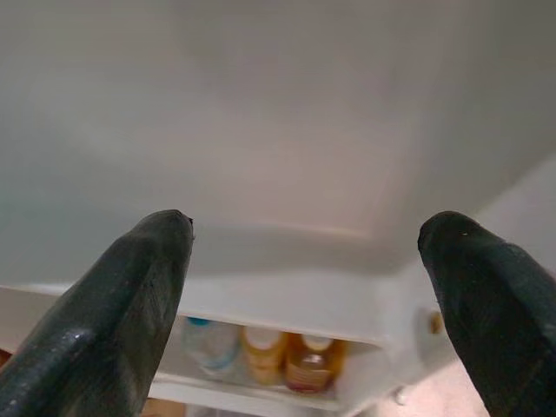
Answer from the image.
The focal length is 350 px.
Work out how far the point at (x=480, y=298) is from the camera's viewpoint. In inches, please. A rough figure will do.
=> 3 inches.
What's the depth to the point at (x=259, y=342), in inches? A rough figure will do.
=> 15 inches.
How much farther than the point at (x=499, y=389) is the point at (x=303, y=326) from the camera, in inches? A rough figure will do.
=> 6 inches.
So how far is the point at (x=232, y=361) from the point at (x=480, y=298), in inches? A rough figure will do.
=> 15 inches.
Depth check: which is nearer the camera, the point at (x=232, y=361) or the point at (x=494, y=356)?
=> The point at (x=494, y=356).
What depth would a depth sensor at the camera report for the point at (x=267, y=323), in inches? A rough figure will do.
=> 9 inches.
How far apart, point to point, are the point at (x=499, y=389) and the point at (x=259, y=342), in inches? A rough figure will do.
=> 13 inches.
